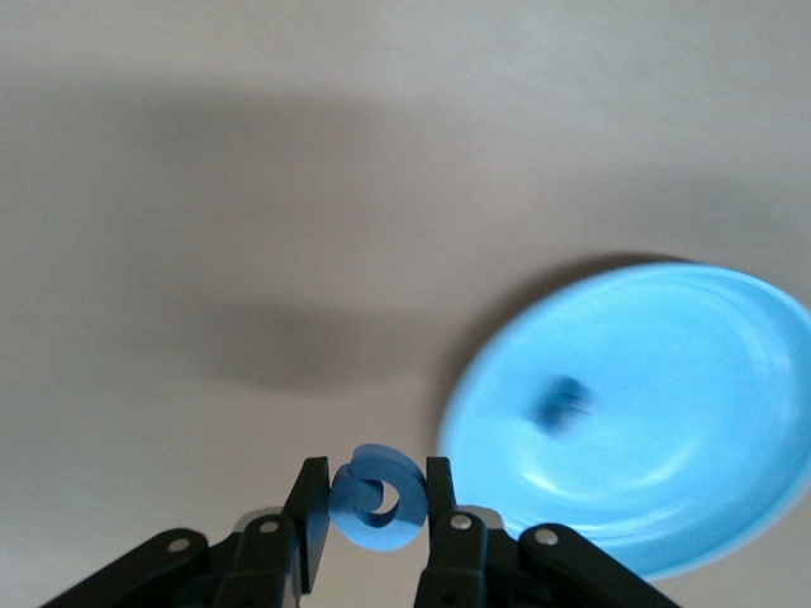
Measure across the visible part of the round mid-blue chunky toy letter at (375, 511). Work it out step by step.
Real span ~ 3.1 cm
Edge pixels: (363, 547), (396, 450)
Span in the image = sqrt((396 - 363)**2 + (547 - 450)**2) = 102 px
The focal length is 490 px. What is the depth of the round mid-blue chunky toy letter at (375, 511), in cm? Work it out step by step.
Depth = focal length * real span / span in the image = 490 * 3.1 / 102 = 14.9 cm
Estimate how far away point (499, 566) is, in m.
0.107
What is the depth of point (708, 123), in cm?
21.3
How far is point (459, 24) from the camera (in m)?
0.194
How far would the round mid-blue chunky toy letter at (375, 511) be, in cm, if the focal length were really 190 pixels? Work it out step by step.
Depth = focal length * real span / span in the image = 190 * 3.1 / 102 = 5.8 cm
